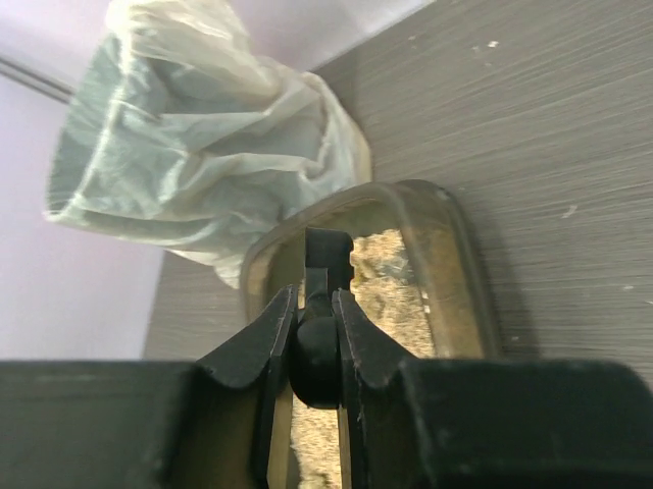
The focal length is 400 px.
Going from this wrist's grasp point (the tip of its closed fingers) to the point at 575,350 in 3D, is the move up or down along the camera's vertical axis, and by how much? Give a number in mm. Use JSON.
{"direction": "down", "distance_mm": 58}

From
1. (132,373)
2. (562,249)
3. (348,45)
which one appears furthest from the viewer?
(348,45)

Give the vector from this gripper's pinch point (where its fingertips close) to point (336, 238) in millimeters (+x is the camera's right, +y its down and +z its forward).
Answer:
(10, -23, 68)

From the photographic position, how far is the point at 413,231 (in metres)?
0.30

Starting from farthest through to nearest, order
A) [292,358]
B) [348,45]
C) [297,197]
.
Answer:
[348,45], [297,197], [292,358]

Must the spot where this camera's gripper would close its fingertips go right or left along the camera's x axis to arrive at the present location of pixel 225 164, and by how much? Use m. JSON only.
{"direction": "left", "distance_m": 0.092}

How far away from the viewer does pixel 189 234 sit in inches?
18.25

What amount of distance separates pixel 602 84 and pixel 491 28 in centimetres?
14.6

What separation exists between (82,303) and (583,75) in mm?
877

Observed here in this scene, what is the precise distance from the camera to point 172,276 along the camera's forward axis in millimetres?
801

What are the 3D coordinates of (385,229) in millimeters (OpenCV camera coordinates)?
(69, -21, 434)

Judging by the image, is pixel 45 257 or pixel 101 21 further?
pixel 45 257

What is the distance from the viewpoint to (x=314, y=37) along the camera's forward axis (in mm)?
611

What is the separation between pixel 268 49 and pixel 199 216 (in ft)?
1.21

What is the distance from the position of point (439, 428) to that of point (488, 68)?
464 millimetres

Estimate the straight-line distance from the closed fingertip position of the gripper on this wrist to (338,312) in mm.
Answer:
34

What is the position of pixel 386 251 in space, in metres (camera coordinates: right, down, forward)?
(0.071, 0.002, 0.435)

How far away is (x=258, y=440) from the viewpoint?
0.06 meters

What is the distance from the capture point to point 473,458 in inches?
1.15

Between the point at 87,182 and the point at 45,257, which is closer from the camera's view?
the point at 87,182

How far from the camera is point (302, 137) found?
480 millimetres

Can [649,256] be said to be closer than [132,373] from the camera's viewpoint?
No

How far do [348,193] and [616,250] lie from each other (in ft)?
0.68

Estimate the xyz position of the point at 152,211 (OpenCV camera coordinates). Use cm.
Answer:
(-16.1, -3.6, 38.3)

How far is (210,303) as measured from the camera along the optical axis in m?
0.67

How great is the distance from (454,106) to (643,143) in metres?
0.18

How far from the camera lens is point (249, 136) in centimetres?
43.0
